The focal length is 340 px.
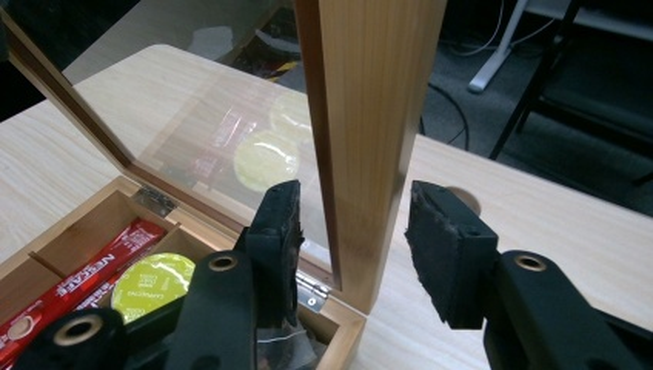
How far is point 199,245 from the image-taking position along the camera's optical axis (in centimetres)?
24.2

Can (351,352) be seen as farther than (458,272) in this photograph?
Yes

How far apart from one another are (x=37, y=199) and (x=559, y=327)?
45.8 centimetres

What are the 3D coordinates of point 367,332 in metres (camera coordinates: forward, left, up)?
(0.269, -0.033, -0.119)

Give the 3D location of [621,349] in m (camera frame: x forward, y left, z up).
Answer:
(0.047, -0.041, -0.023)

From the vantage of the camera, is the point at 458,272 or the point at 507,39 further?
the point at 507,39

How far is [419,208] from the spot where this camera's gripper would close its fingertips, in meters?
0.03

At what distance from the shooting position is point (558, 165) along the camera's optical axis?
126.4 centimetres

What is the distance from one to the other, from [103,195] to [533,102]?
3.260ft

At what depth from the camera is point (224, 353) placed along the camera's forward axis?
4.7cm

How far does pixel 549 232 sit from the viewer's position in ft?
1.09

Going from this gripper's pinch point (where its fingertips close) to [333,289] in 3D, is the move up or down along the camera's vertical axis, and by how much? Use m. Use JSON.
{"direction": "down", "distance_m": 0.057}

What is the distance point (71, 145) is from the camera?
1.335ft

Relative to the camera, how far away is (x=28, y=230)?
1.079 feet

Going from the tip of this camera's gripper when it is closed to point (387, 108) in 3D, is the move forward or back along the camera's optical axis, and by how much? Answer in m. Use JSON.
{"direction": "back", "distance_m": 0.050}

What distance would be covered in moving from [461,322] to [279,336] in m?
0.14

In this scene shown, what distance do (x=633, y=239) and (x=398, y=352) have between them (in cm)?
26.5

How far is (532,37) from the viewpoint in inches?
67.85

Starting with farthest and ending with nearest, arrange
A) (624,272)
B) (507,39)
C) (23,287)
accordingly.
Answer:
1. (507,39)
2. (624,272)
3. (23,287)

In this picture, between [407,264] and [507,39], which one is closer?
[407,264]

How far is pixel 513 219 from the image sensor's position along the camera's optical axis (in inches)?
13.38

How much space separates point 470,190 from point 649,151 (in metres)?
0.72

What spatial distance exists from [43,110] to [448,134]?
4.202 feet

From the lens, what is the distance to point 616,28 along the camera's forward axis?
139.0 centimetres

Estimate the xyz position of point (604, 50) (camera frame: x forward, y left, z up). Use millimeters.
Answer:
(963, -807, 390)

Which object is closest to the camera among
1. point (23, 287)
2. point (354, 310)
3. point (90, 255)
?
point (354, 310)

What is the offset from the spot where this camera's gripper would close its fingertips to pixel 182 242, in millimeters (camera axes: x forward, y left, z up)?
(139, 117, -37)
